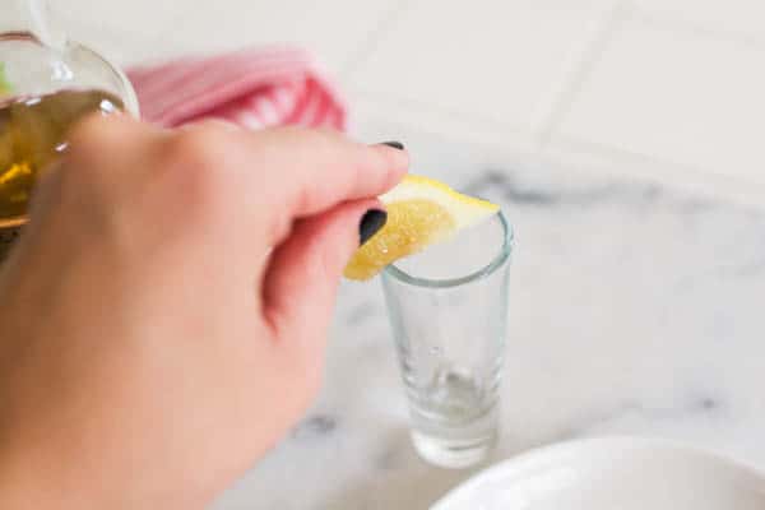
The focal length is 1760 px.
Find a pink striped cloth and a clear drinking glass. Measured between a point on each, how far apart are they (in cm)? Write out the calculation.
Pink striped cloth: pixel (240, 91), depth ~ 84.0 cm
Clear drinking glass: pixel (451, 341), depth ~ 68.1 cm
Offset in the image plane ~ 14.7 cm
Depth offset = 84.0 - 68.1 = 15.9 cm
Straight-line distance = sqrt(offset in the image plane**2 + depth offset**2) = sqrt(14.7**2 + 15.9**2) = 21.7 cm
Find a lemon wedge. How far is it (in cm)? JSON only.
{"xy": [416, 223], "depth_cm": 63.6}
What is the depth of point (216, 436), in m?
0.52
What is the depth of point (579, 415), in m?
0.72
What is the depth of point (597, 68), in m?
0.88
